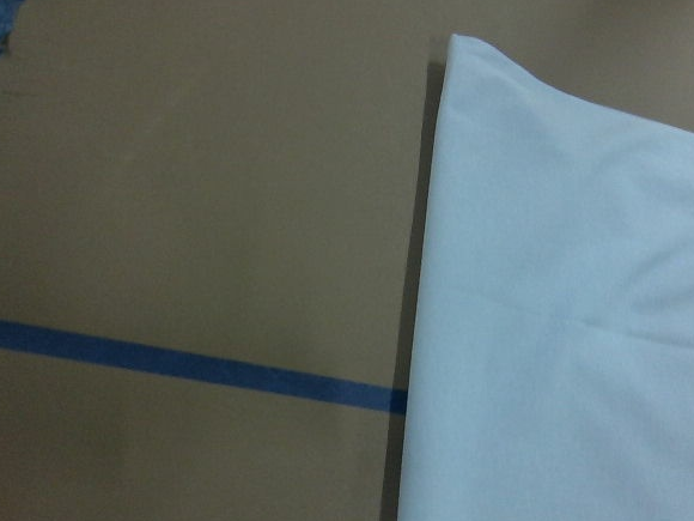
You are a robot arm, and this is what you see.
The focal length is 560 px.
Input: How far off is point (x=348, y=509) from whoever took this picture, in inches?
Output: 8.3 inches
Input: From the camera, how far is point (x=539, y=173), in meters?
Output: 0.287 meters
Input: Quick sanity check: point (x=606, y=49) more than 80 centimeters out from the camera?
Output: nope
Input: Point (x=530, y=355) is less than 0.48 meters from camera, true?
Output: yep
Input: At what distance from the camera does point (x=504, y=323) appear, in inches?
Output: 9.9 inches
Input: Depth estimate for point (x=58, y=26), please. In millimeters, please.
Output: 243 millimeters
